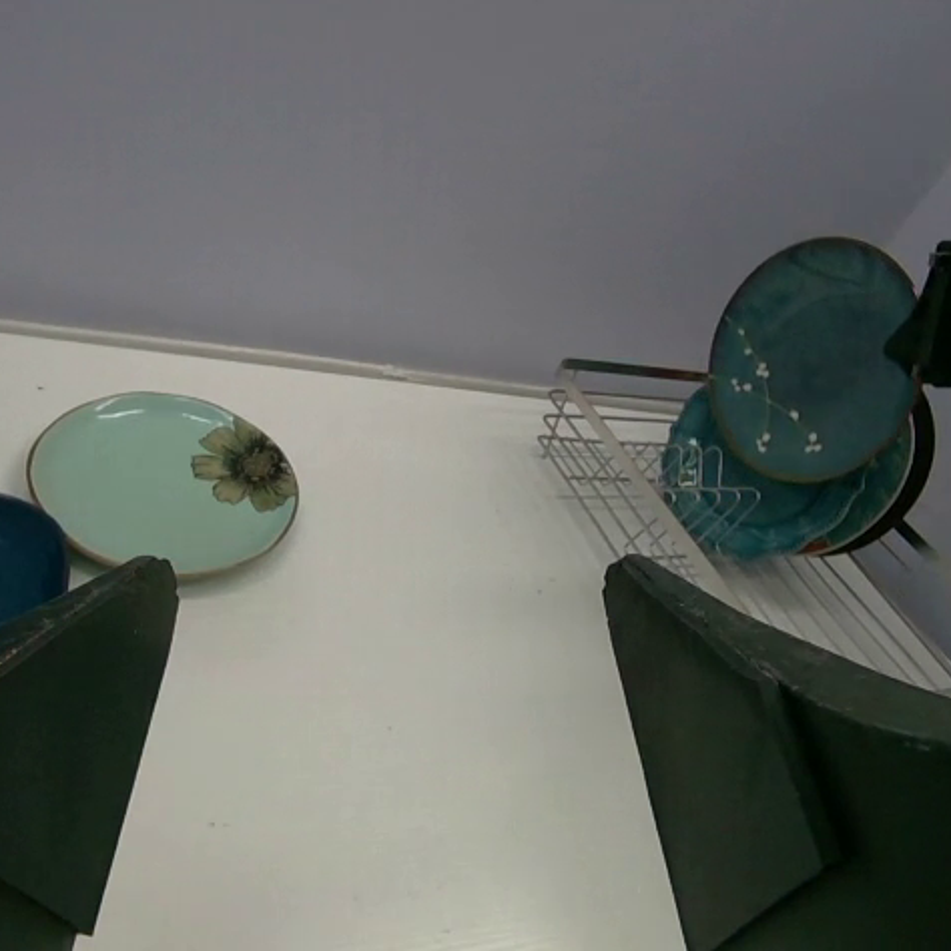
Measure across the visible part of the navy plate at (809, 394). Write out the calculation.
Physical size ~ 21.1 cm
Opposite edges: (813, 239), (813, 480)
Size in pixels = 480 - 239 = 241 px
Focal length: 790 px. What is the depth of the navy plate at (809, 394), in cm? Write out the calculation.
Depth = focal length * physical size / size in pixels = 790 * 21.1 / 241 = 69.2 cm
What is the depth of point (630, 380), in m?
0.998
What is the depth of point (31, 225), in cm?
65.5
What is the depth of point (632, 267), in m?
0.863
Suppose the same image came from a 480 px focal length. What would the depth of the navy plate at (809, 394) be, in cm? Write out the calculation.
Depth = focal length * physical size / size in pixels = 480 * 21.1 / 241 = 42.0 cm
